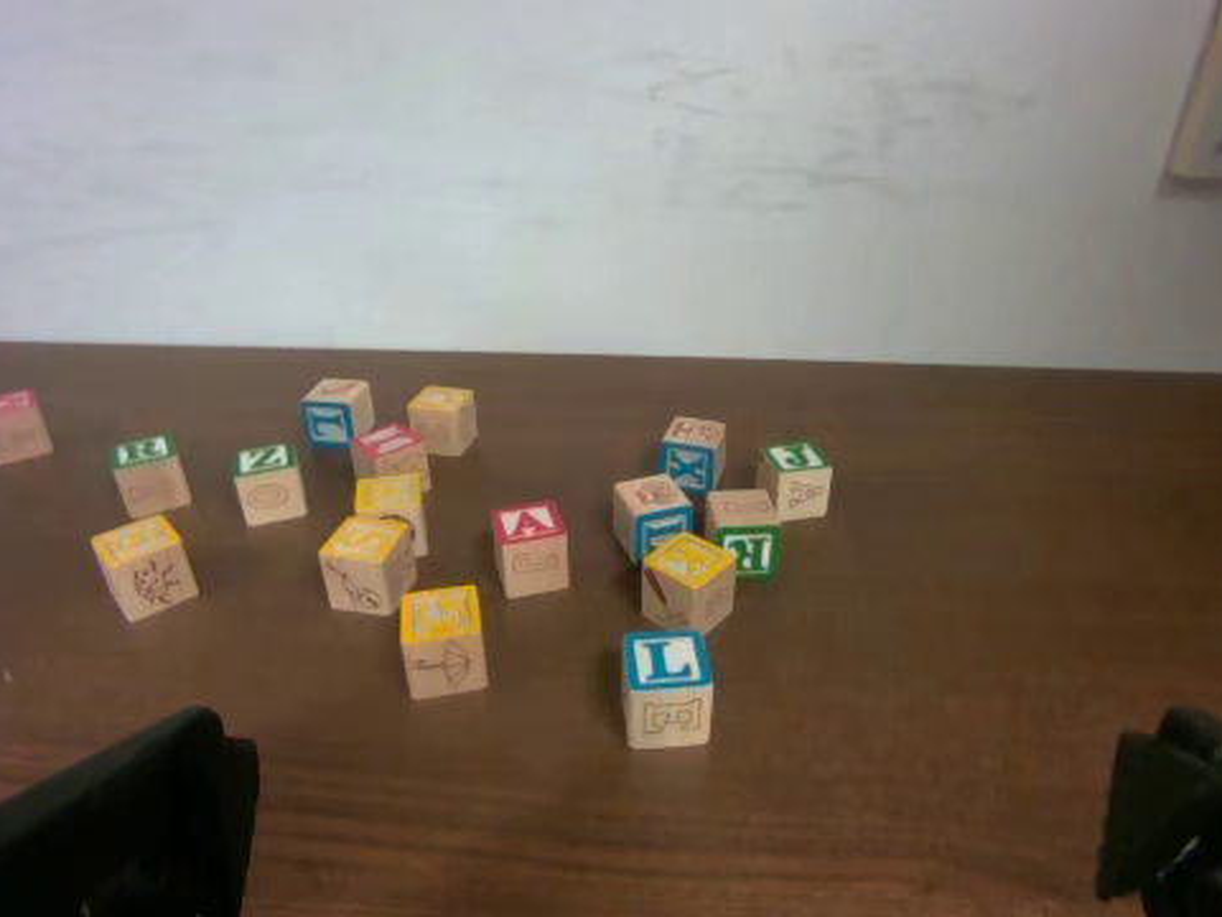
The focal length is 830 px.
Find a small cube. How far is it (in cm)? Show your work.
Position in the image: (138, 548)
Edges: (130, 525), (162, 608)
Apparent size = sqrt((162 - 130)^2 + (608 - 525)^2) = 89 px
True size ≈ 4.0 cm
Depth = focal length * true size / apparent size = 830 * 4.0 / 89 = 37.3 cm
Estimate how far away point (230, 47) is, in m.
0.531
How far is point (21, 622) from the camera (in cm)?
36.1
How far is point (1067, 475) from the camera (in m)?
0.485
